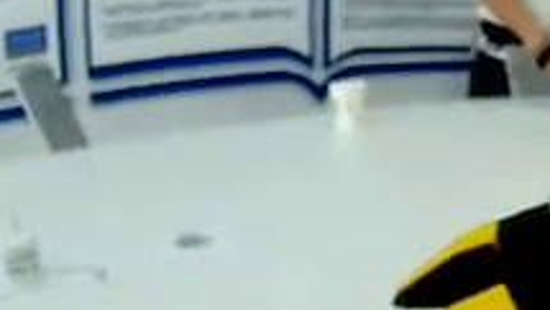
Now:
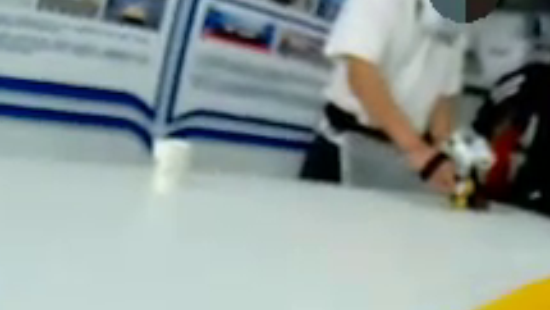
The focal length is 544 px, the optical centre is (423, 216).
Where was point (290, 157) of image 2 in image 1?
[456, 78]
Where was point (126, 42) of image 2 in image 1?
[268, 0]
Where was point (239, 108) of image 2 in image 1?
[395, 40]
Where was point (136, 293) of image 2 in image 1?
[354, 223]
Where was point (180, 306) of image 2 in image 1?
[398, 228]
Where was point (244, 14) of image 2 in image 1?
out of view
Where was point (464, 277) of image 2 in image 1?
out of view
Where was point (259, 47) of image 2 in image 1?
out of view
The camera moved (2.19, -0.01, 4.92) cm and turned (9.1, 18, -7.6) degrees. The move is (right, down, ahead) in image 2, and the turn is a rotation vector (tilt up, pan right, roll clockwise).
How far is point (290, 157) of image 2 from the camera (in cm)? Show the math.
Match in image 1: (456, 78)
Lens distortion: small
Without the rotation = (456, 78) rotated by (-9.1, -18, 7.6) degrees = (296, 159)
Shift in x = 296 − 290 = 6 px, too small to triangulate
Depth ≈ 271.6 cm
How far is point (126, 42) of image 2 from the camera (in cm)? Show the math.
Match in image 1: (268, 0)
Lens distortion: too large to triangulate
Depth ≈ 188.0 cm
